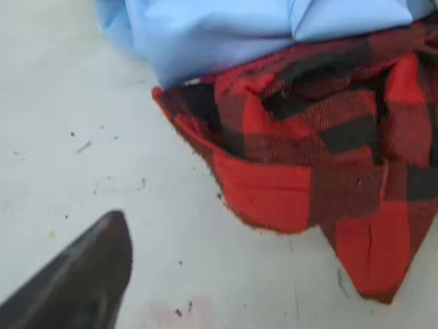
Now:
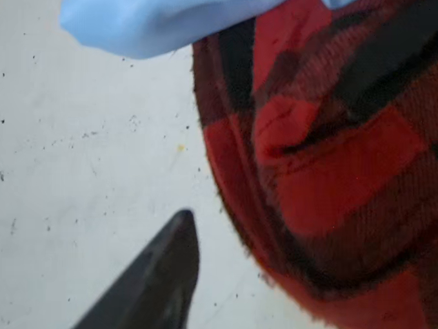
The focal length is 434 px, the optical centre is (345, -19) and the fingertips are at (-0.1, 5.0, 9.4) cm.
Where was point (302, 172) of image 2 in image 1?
[258, 105]
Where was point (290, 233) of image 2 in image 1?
[243, 137]
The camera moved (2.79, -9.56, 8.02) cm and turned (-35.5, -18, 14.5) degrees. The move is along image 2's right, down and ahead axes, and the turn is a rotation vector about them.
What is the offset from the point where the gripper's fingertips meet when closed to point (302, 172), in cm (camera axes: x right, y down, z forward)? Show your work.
Match in image 1: (258, 105)
Lens distortion: small
Without the rotation = (258, 105) rotated by (35.5, 18, -14.5) degrees = (397, -172)
Shift in y = -172 − 172 = -344 px
Pixels from centre = -172 − (-19) = -153 px
Depth = (focal length × move down − pixels from centre × move ahead) / shift = (434 × (-9.56) − (-153) × 8.02) / (-344) = (-4149.04 − (-1227.06)) / (-344) = -2921.98 / (-344) = 8.5 cm
Right of the camera ≈ -0.8 cm
Down from the camera ≈ 3.5 cm
From the fingertips = (right, down, depth) − fingertips = (-0.8, 3.5, 8.5) − (-0.1, 5.0, 9.4) = (-0.7, -1.5, -0.9) cm
Between the fingers? no
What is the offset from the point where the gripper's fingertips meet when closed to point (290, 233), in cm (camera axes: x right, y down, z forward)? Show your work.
Match in image 1: (243, 137)
Lens distortion: small
Without the rotation = (243, 137) rotated by (35.5, 18, -14.5) degrees = (391, -139)
Shift in y = -139 − 233 = -372 px
Pixels from centre = -139 − (-19) = -120 px
Depth = (focal length × move down − pixels from centre × move ahead) / shift = (434 × (-9.56) − (-120) × 8.02) / (-372) = (-4149.04 − (-962.4)) / (-372) = -3186.64 / (-372) = 8.6 cm
Right of the camera ≈ -1.1 cm
Down from the camera ≈ 4.6 cm
From the fingertips = (right, down, depth) − fingertips = (-1.1, 4.6, 8.6) − (-0.1, 5.0, 9.4) = (-1.0, -0.4, -0.8) cm
Between the fingers? yes
